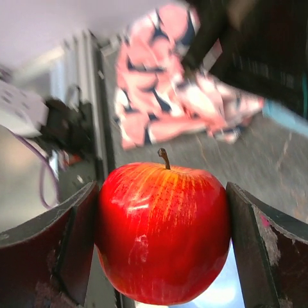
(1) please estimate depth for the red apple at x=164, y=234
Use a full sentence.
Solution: The red apple at x=164, y=234 appears at a camera distance of 103 mm.
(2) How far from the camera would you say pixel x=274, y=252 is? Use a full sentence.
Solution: The camera sees pixel x=274, y=252 at a depth of 80 mm.
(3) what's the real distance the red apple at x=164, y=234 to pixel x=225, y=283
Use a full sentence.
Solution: A straight line from the red apple at x=164, y=234 to pixel x=225, y=283 would be 339 mm long.
